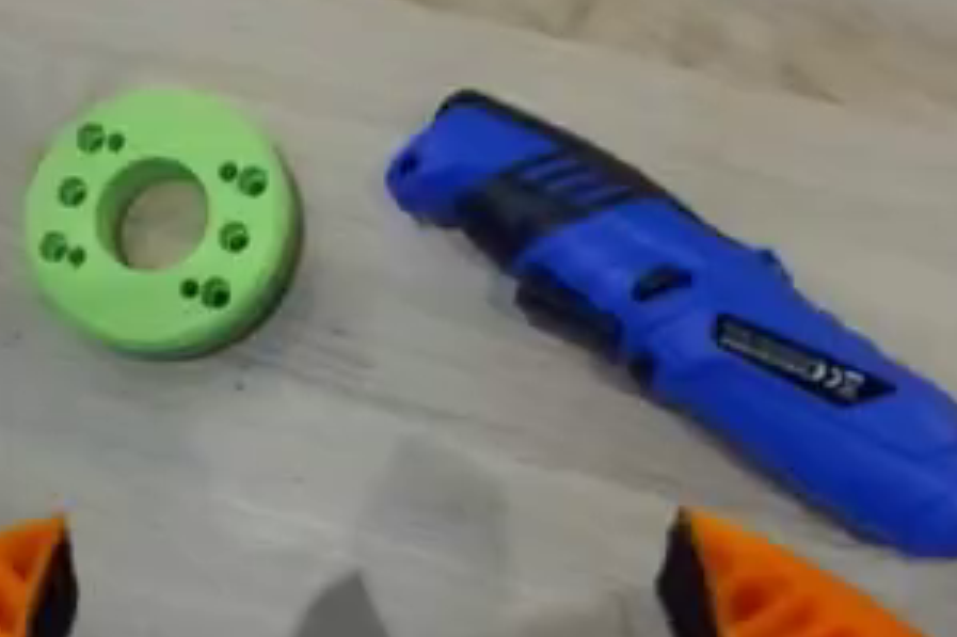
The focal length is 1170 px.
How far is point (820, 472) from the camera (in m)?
0.331
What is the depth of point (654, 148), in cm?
38.1
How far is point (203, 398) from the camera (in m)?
0.393
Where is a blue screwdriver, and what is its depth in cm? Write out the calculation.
Location: (699, 334)
Opposite edges: (689, 418), (789, 277)
Apparent size = sqrt((789 - 689)^2 + (418 - 277)^2) = 173 px
Real size: about 4.9 cm
Depth = focal length * real size / apparent size = 1170 * 4.9 / 173 = 33.1 cm
